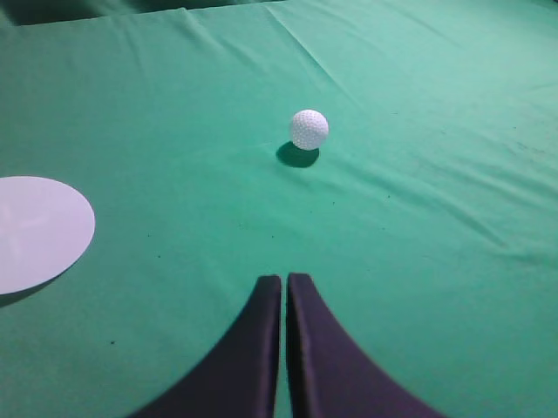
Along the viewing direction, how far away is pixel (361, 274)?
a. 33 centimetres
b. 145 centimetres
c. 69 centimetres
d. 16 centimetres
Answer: a
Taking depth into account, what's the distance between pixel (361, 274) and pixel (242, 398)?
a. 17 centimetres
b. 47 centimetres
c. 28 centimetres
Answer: c
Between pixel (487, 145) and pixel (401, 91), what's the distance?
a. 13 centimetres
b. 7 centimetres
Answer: a
